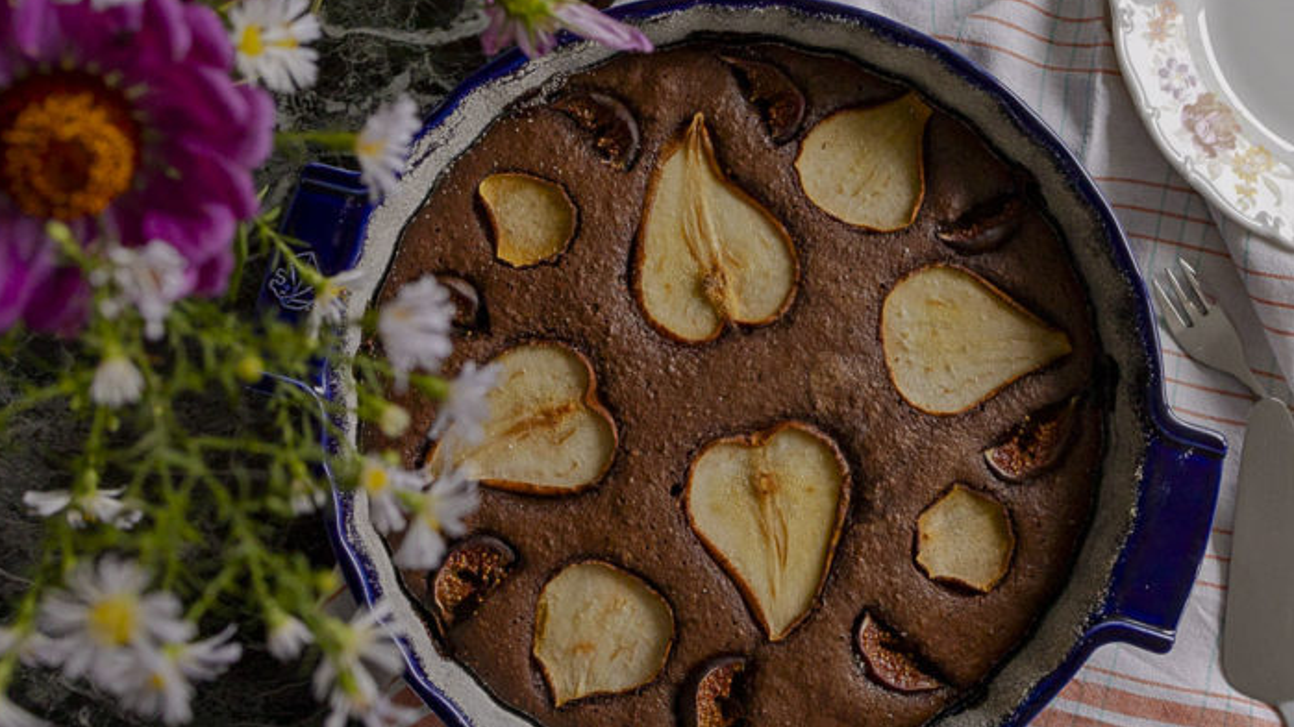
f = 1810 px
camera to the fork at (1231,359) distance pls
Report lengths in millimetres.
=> 650 millimetres.
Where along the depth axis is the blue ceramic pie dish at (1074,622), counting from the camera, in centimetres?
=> 61.7 centimetres.
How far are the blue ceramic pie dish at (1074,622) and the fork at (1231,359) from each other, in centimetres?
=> 11.2 centimetres.
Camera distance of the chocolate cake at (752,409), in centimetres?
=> 61.6 centimetres.
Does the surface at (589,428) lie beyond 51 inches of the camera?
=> No.
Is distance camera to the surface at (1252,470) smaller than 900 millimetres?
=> Yes.
